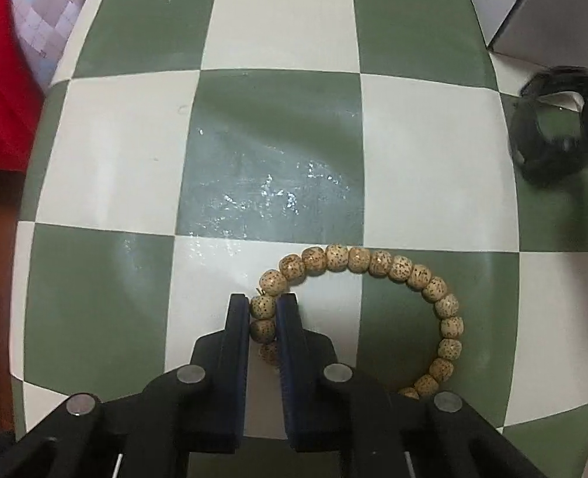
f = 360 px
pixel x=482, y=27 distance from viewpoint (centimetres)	15
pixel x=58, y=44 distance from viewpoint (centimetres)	21
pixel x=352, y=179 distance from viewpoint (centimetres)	14
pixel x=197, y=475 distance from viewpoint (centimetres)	12
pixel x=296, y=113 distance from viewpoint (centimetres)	15
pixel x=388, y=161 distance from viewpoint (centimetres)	14
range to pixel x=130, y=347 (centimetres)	13
